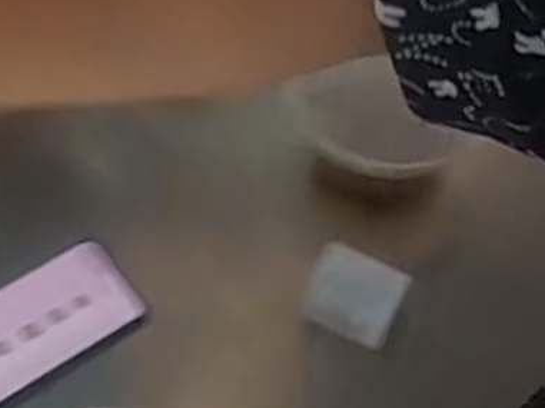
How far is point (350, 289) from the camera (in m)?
0.58
